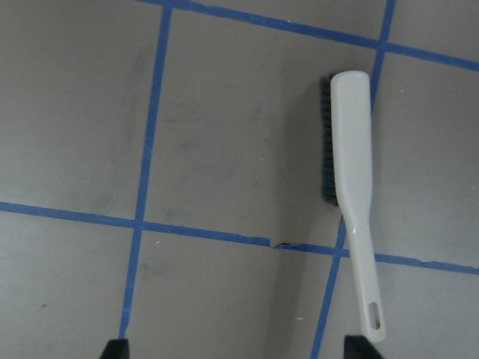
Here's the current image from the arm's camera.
How far must I translate sideways so my jaws align with the handle at <350, 86> (millimeters)? Format: JSON Positive means left.
Answer:
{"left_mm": -131}
Along the gripper's pointing direction, would the handle at <350, 86> lie beyond a 300 millimetres advance? Format: JSON
Answer:
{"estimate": false}
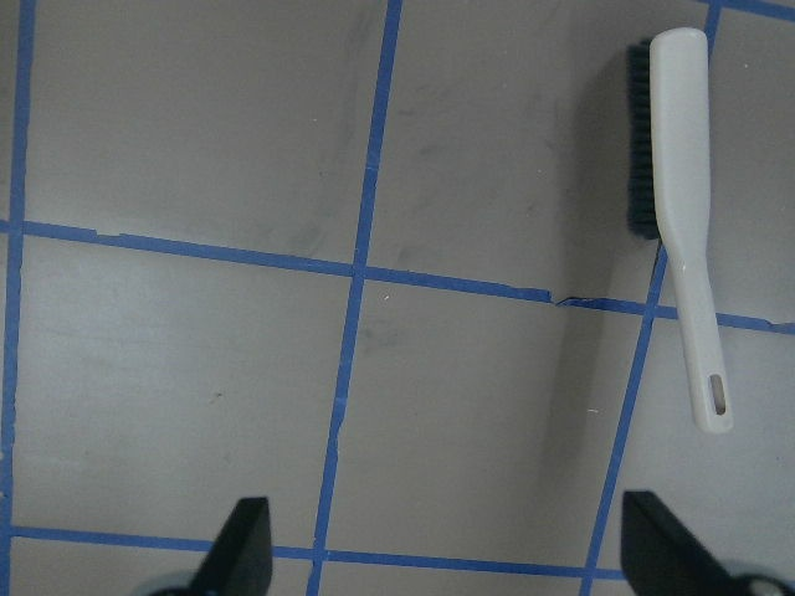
How far must I translate sideways so my jaws align with the handle at <711, 400> (millimeters)? Format: JSON Count left as positive.
Answer:
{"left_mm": -199}
Along the gripper's pointing direction, would the handle at <711, 400> lie beyond a 600 millimetres advance? Format: JSON
Answer:
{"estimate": false}
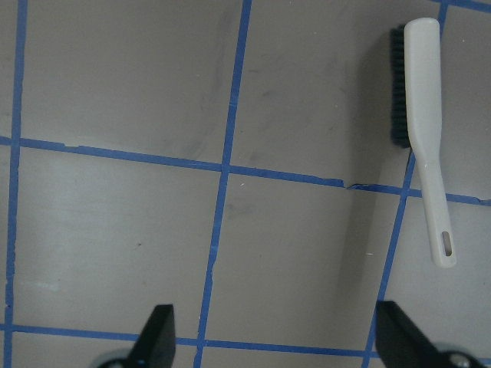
How far must I translate sideways so my jaws align with the handle at <440, 234> (millimeters)? Format: JSON Positive means left.
Answer:
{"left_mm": -202}
Along the gripper's pointing direction, would the handle at <440, 234> lie beyond a 420 millimetres advance? Format: JSON
Answer:
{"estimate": false}
